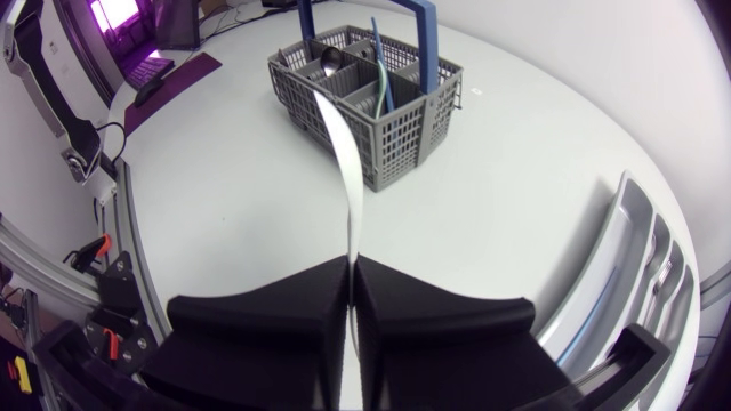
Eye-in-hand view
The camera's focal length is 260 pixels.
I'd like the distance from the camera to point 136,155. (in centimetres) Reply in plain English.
The distance between the lens and point 136,155 is 43.3 centimetres.

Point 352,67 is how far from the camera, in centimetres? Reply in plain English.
The z-distance from the camera to point 352,67 is 29.6 centimetres.

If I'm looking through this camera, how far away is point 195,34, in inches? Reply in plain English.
From where the picture was taken, point 195,34 is about 27.3 inches away.

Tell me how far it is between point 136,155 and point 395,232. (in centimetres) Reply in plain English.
Measured point to point, point 136,155 and point 395,232 are 57.8 centimetres apart.

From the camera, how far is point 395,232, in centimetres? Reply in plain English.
Measured from the camera, point 395,232 is 28.7 centimetres away.

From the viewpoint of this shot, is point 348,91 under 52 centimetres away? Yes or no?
Yes.

